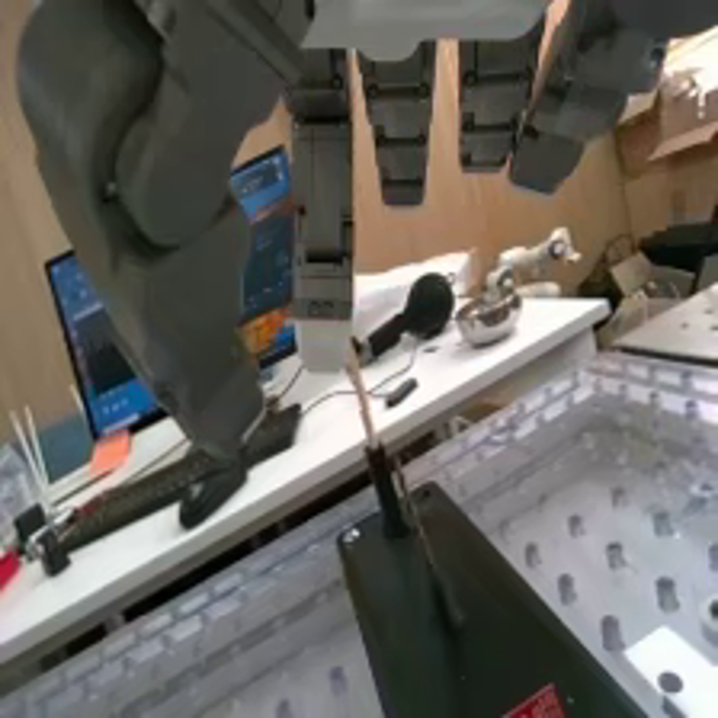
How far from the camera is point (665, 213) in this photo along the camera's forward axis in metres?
2.698

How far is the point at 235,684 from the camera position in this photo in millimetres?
213

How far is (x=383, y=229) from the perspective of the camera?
2492 mm

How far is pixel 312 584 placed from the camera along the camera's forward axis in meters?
0.258

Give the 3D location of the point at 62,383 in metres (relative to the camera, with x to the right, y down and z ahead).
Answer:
(-1.670, 0.108, 2.413)

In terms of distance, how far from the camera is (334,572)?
0.259 m

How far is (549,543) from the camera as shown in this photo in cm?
20.6

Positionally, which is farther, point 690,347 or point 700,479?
point 690,347

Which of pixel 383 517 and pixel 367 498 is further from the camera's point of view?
pixel 367 498

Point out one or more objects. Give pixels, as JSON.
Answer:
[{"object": "flat black block", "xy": [421, 568]}]

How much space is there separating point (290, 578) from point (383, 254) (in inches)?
90.46

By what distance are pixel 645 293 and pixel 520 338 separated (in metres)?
1.937

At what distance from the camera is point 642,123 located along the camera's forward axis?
2721 millimetres

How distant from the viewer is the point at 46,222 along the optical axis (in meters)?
2.381

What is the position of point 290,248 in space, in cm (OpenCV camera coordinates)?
(-15.5, -17.2, 92.3)

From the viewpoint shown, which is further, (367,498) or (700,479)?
(367,498)

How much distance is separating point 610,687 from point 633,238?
334.3cm

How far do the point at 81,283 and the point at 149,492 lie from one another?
15.40 inches
